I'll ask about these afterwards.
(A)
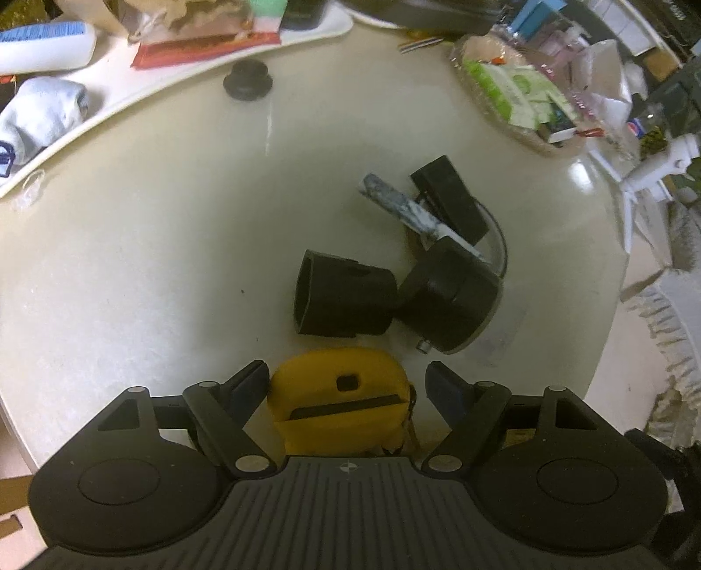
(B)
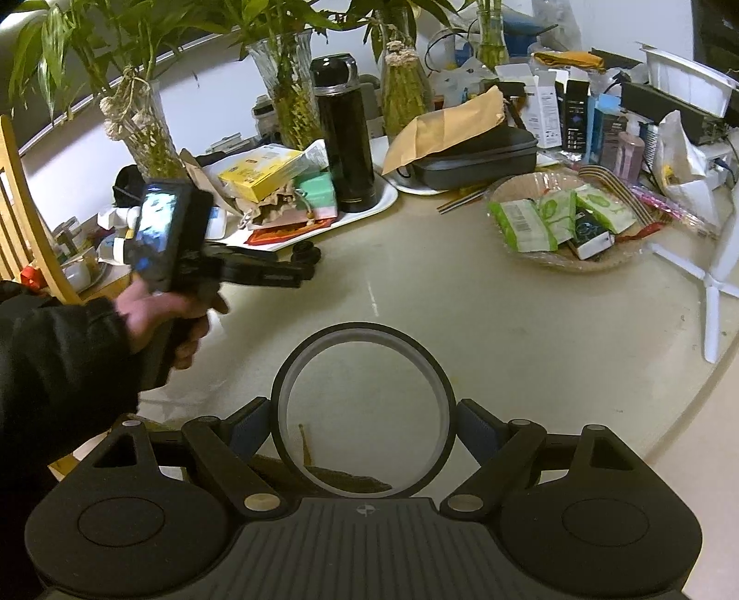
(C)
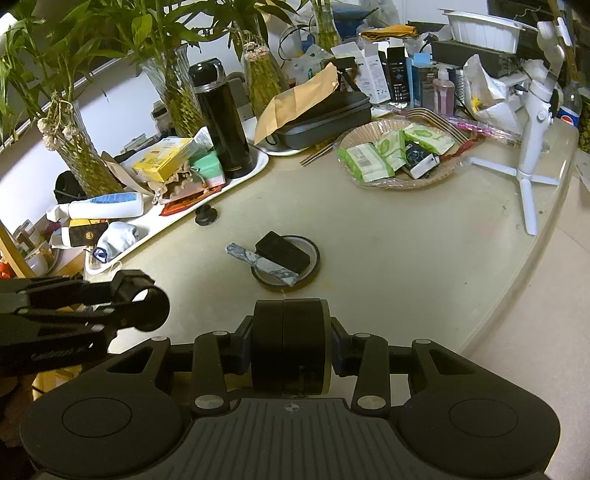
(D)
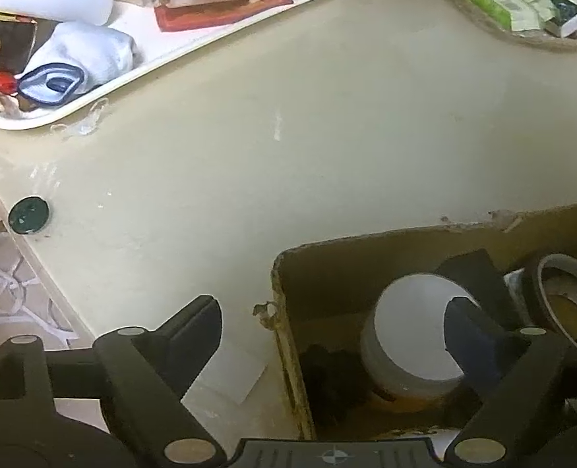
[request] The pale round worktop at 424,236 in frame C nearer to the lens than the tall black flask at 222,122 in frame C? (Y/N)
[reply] Y
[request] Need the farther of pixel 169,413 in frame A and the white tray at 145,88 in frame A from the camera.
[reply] The white tray at 145,88 in frame A
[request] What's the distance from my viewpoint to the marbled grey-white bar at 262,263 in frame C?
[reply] 336 mm
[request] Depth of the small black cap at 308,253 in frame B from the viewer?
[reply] 430 mm
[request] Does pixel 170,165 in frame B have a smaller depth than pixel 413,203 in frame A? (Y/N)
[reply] N
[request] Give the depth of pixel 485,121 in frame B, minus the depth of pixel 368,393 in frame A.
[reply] 232 mm
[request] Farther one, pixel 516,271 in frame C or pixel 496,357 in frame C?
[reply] Pixel 516,271 in frame C
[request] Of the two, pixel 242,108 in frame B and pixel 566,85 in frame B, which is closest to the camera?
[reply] Pixel 566,85 in frame B
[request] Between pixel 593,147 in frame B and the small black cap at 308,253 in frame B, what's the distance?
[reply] 574 mm
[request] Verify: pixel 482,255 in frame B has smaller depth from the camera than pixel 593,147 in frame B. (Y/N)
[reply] Y
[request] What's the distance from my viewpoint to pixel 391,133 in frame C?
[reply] 428 mm
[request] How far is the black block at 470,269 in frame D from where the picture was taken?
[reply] 241 mm
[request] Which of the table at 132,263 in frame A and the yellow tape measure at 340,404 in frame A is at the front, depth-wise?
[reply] The yellow tape measure
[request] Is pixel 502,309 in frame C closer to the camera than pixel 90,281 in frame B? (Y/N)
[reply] Y
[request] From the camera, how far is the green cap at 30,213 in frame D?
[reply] 297 mm
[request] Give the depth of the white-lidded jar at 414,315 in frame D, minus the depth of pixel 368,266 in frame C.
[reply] -121 mm
